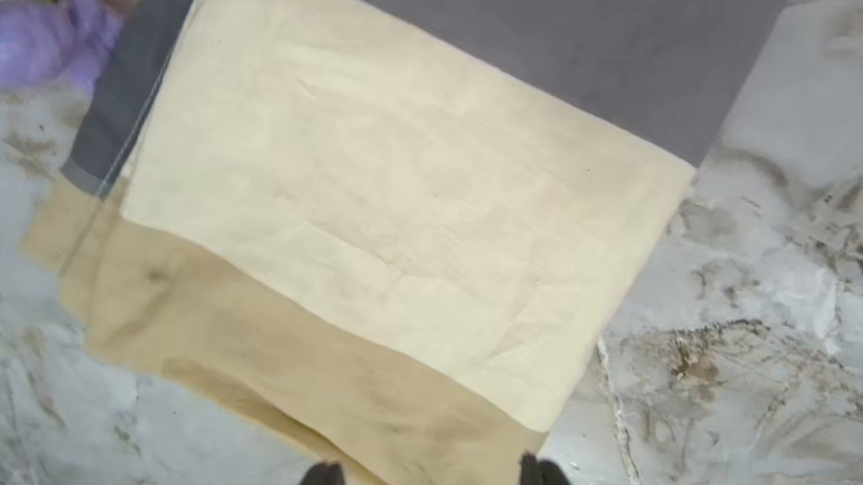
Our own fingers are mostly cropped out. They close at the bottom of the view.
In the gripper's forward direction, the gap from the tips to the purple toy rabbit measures 12.7 centimetres.
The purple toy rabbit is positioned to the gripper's left.
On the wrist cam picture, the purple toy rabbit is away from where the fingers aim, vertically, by 4.5 centimetres up.
